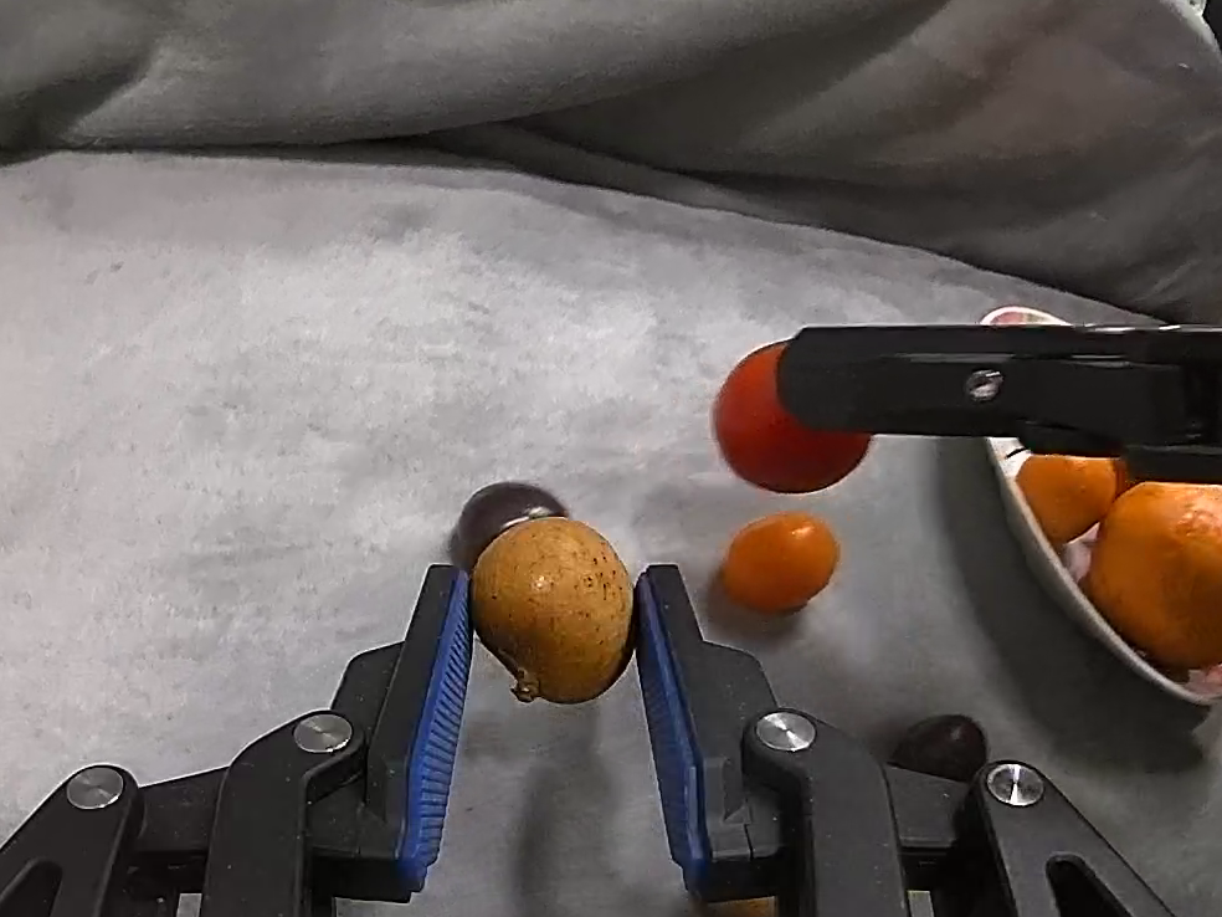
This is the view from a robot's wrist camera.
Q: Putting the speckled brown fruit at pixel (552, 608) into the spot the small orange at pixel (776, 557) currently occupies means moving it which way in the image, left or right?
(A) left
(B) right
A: (B)
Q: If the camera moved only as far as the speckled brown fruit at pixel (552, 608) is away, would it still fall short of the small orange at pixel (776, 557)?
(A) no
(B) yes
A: (B)
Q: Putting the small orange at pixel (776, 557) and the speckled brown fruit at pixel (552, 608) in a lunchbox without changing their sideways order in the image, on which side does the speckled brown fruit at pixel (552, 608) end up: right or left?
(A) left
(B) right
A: (A)
